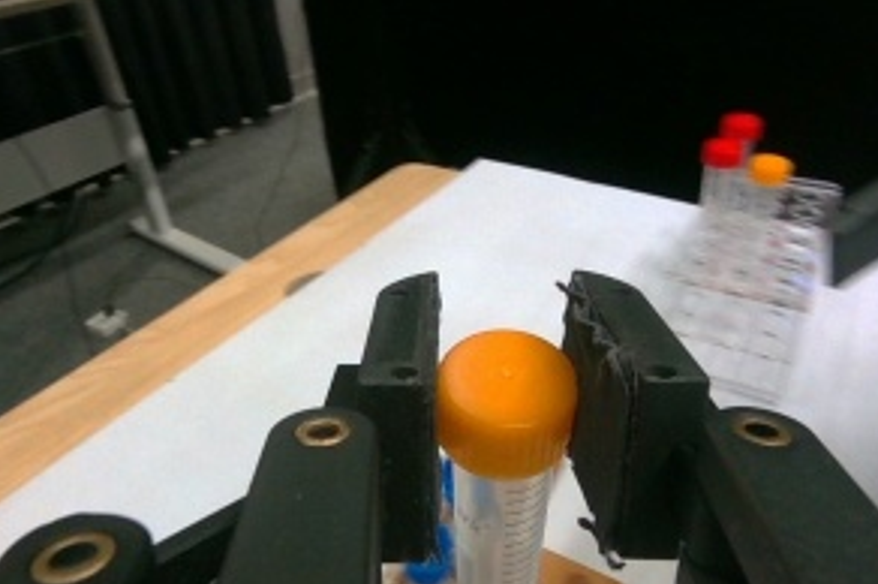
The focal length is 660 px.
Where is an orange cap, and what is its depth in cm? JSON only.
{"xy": [506, 374], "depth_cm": 8.7}
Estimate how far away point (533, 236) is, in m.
0.562
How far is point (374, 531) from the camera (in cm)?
5.8
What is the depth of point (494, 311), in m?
0.479
